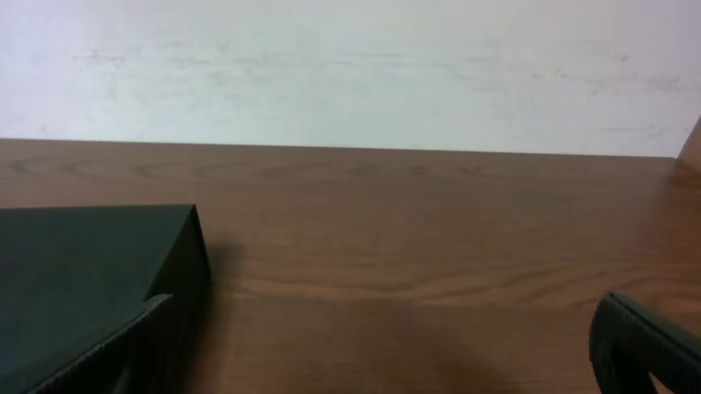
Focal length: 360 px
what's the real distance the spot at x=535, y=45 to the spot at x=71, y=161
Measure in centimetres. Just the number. 73.1
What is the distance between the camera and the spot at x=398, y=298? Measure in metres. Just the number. 0.324
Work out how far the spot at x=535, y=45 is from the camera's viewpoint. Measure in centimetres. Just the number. 52.4
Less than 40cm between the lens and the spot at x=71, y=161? nope
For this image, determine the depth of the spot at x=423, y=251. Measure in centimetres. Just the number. 38.3
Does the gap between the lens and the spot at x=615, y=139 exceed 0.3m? yep
